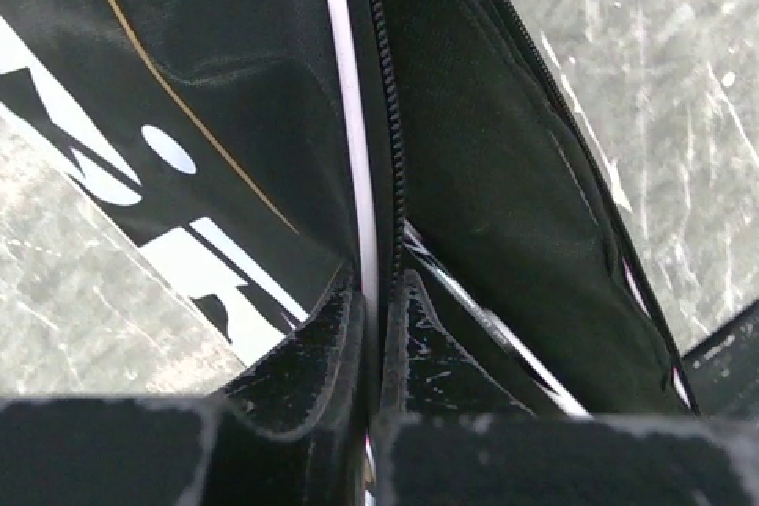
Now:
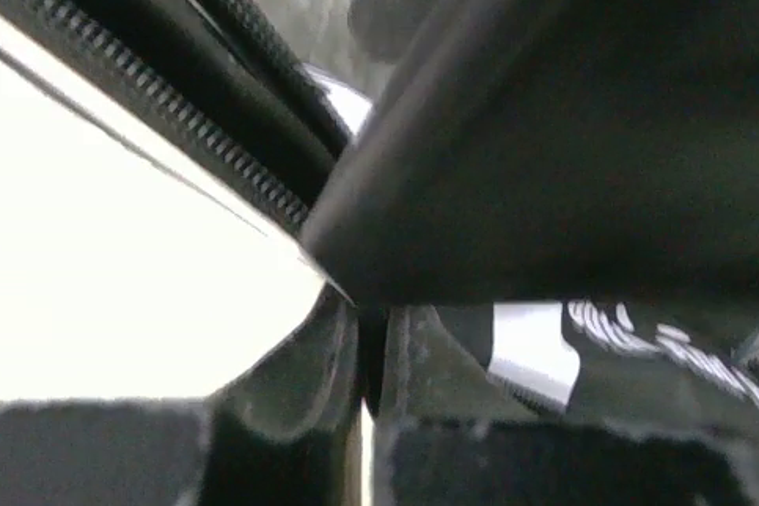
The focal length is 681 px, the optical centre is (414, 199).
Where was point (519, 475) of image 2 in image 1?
on the gripper
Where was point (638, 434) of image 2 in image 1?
on the gripper
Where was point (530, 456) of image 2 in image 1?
on the gripper
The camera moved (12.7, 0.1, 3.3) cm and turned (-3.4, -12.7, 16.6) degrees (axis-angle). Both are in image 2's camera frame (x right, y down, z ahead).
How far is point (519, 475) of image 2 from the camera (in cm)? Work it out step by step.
In image 1: it moves with the camera, so can't triangulate
Estimated depth ≈ 3.2 cm
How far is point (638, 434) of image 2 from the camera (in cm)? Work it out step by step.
In image 1: it moves with the camera, so can't triangulate
Estimated depth ≈ 3.4 cm
